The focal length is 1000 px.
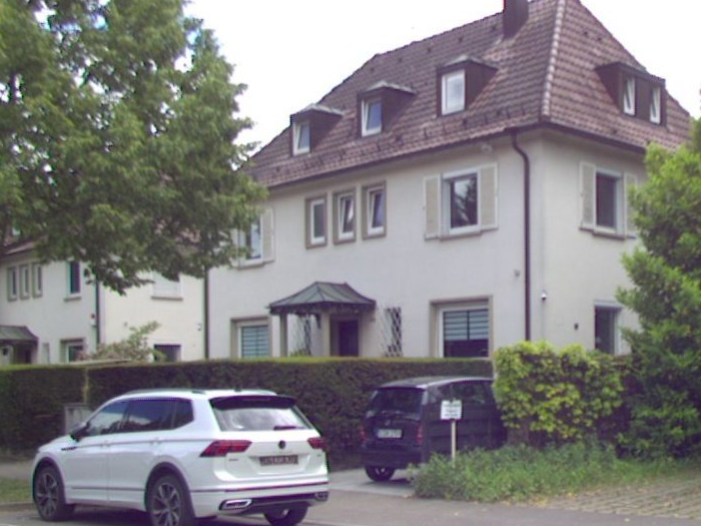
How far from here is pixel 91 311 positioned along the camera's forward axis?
35356mm

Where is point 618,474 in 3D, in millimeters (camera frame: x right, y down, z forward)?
(3995, 3047, 14402)

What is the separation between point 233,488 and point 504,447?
504cm

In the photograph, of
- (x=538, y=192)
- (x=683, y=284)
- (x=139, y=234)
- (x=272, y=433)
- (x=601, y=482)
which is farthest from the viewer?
(x=538, y=192)

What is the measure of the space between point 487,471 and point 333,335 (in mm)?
12878

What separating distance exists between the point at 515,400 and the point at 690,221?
4473mm

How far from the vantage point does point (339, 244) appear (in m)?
25.5

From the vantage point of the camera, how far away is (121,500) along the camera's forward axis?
11699 mm

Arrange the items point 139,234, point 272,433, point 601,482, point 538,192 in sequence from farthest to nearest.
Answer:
point 538,192 → point 139,234 → point 601,482 → point 272,433

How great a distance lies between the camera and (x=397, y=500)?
44.0ft

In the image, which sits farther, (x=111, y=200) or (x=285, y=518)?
(x=111, y=200)

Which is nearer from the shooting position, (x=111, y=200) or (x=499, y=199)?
(x=111, y=200)

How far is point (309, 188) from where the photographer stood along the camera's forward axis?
26.4 meters

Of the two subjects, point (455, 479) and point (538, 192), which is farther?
point (538, 192)

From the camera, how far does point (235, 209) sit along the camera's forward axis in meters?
16.8

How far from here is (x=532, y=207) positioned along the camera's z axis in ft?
68.4

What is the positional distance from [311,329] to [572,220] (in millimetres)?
7871

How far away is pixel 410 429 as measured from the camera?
568 inches

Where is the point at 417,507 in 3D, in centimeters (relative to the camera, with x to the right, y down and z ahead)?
(86, 304, 1254)

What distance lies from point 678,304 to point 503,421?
3.81 meters

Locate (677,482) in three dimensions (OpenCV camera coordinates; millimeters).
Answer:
(4726, 3046, 13853)

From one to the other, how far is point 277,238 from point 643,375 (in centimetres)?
1395

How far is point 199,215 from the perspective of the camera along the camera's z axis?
16586 mm
